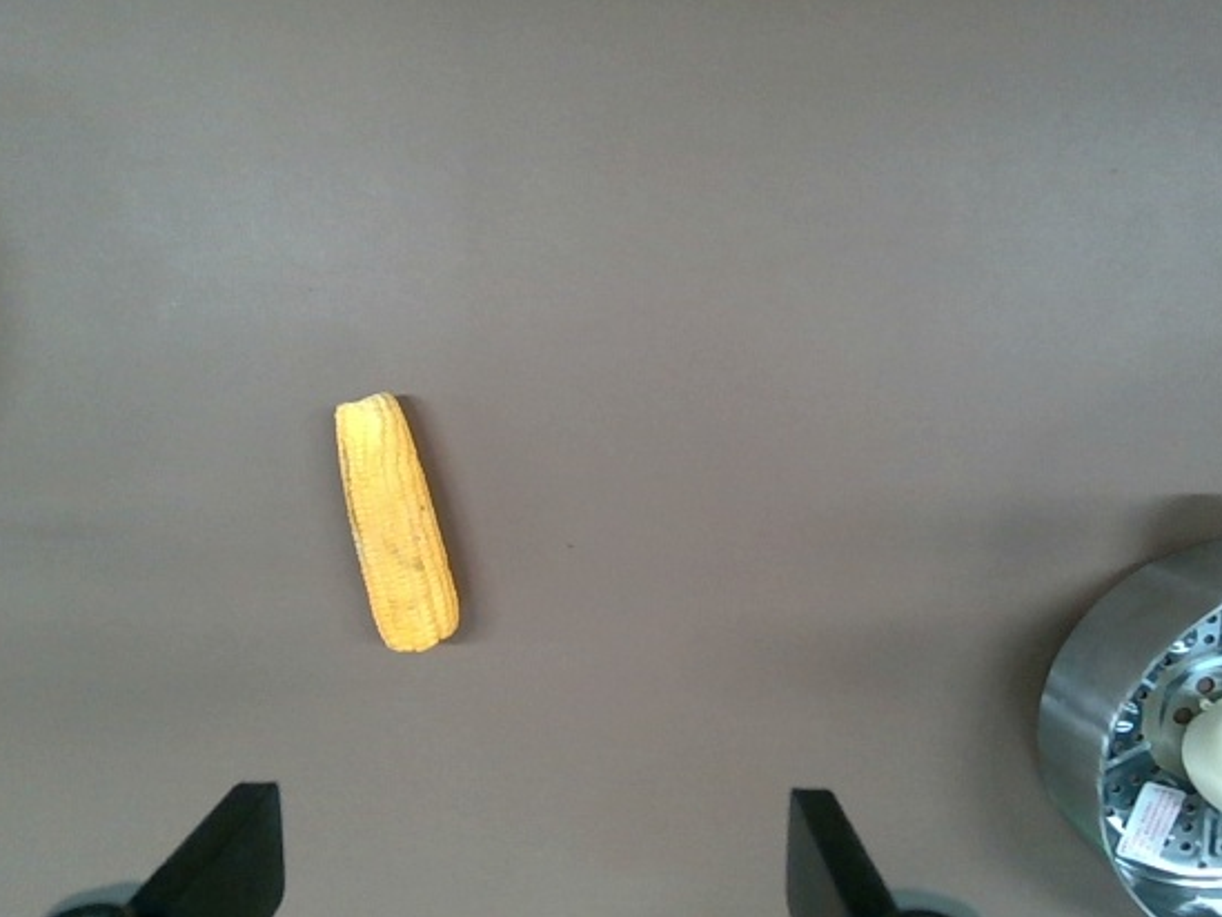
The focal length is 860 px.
Side to side, the width of the corn located at 408,579 is about 4.6 cm.
The real-world length of the corn located at 408,579 comes to approximately 15.2 cm.
The camera is separated from the corn located at 408,579 by 50.6 cm.
